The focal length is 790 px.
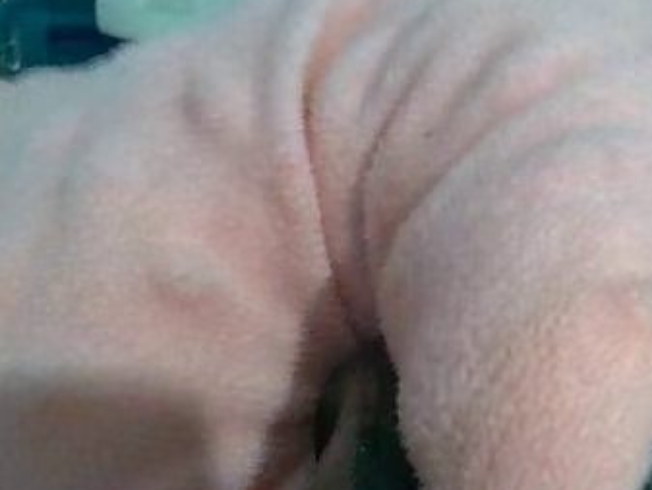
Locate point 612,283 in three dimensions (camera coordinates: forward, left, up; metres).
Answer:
(0.061, -0.023, -0.003)

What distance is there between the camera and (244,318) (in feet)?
0.33

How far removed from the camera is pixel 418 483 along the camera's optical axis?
0.206 ft

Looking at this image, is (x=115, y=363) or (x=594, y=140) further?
(x=115, y=363)

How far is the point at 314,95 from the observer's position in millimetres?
107

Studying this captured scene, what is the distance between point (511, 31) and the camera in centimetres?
9.5

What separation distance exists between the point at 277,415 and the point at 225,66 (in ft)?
0.17

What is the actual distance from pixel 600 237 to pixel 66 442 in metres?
0.06

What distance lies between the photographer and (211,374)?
9.7 cm

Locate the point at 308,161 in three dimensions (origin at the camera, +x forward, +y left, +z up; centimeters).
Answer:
(10.4, 0.2, 1.0)

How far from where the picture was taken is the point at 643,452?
58 mm

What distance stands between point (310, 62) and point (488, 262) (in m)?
0.06

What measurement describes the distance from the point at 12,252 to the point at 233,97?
3.5 centimetres

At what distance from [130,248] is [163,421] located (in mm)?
22

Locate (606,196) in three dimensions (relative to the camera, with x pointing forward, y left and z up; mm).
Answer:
(67, -24, 4)

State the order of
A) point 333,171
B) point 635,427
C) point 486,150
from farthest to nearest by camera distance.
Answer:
point 333,171 > point 486,150 > point 635,427

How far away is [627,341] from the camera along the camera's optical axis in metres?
0.06

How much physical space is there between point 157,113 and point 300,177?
2.5 centimetres

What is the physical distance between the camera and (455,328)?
6.4cm

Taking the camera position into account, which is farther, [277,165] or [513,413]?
[277,165]

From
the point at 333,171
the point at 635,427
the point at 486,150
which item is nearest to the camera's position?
the point at 635,427

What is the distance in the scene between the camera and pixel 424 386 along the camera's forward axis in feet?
0.21
